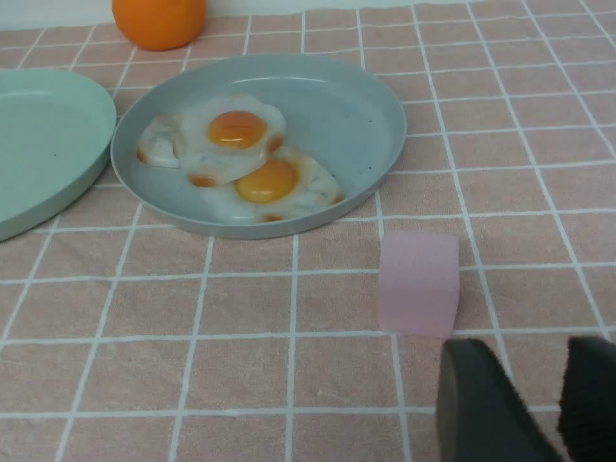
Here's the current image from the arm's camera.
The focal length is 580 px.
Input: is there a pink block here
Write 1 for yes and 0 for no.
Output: 1
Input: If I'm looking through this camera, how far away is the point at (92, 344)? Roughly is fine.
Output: 280 mm.
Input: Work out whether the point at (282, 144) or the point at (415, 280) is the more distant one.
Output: The point at (282, 144).
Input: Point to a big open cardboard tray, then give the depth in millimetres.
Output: I can't spot any big open cardboard tray.
